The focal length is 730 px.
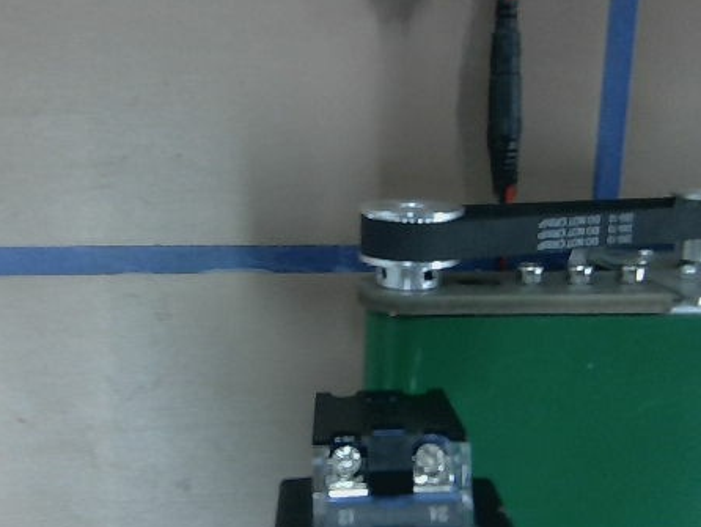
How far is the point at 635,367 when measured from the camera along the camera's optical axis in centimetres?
20.2

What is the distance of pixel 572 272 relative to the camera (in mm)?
201

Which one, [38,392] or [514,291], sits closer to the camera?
[514,291]

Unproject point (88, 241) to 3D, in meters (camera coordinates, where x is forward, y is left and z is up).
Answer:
(0.246, 0.089, 0.008)

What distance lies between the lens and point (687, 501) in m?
0.21

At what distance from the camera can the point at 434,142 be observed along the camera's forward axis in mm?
252

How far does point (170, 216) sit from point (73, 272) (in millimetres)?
39

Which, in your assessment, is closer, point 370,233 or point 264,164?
point 370,233

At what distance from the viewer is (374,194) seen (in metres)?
0.25

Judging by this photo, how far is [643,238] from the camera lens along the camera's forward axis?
0.21m

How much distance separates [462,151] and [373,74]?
0.134 ft

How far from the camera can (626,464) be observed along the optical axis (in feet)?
0.69

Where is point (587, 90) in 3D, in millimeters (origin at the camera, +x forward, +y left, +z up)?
(254, -82, 60)

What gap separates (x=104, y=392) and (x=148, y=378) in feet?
0.05

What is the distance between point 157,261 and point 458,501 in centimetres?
14.7

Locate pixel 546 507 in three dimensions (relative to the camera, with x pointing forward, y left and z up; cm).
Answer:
(20.9, -5.5, -6.9)

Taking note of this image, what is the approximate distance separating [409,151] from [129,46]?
0.10 m

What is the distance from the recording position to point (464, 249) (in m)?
0.19

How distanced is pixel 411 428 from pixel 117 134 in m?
0.15

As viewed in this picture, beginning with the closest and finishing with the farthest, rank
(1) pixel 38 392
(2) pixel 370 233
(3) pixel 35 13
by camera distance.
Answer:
(2) pixel 370 233 < (3) pixel 35 13 < (1) pixel 38 392

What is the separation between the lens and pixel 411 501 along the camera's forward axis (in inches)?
5.57

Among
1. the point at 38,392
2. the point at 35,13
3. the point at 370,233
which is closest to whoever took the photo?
the point at 370,233
